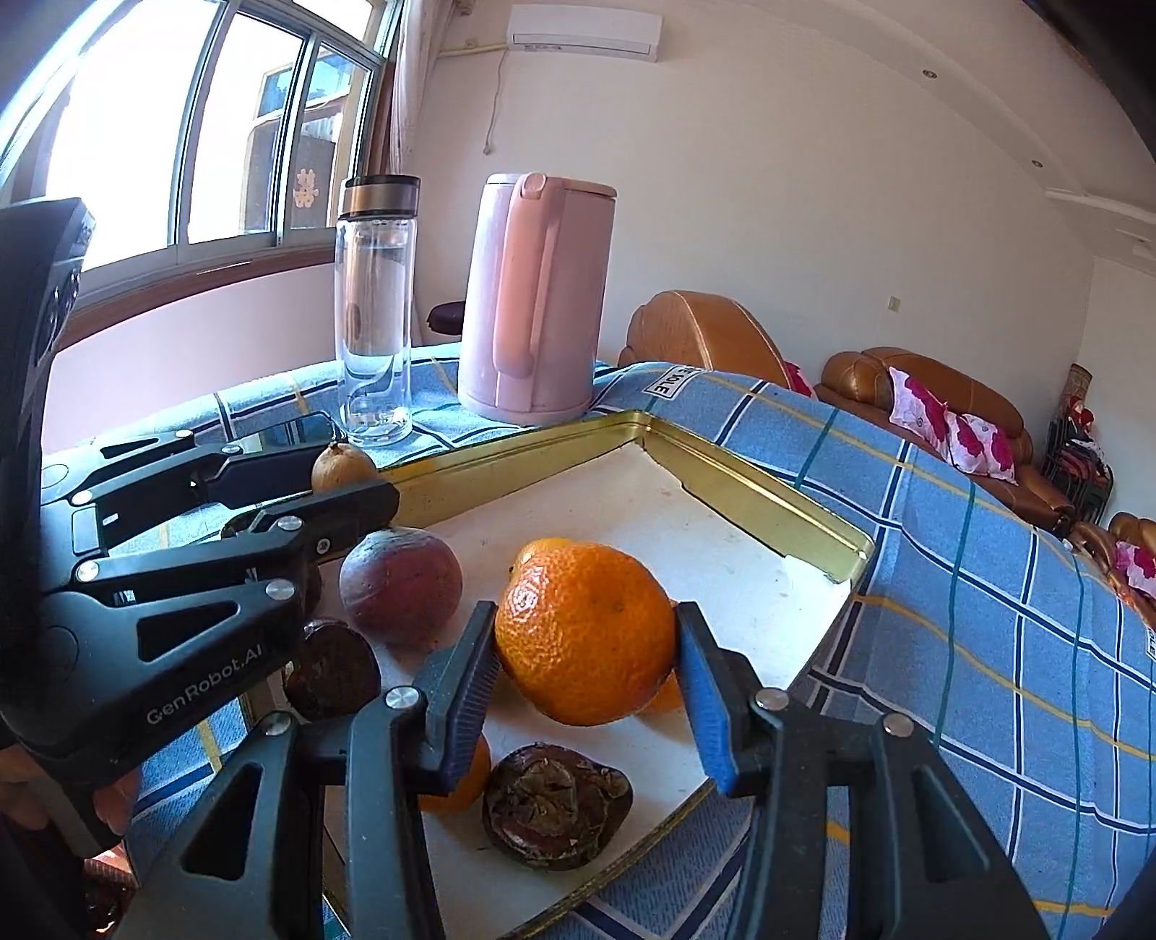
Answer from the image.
Operator: Edge to edge, how wide is the orange at (584, 627)?
Robot: 1.7 in
Operator: I want to know how far the orange at (584, 627) is from the brown fruit at (399, 582).
Robot: 3.5 in
Operator: Depth to the brown fruit at (399, 582), please.
Robot: 6.0 in
Operator: From where the camera stands, is the tray or the orange at (584, 627) closer?
Robot: the orange
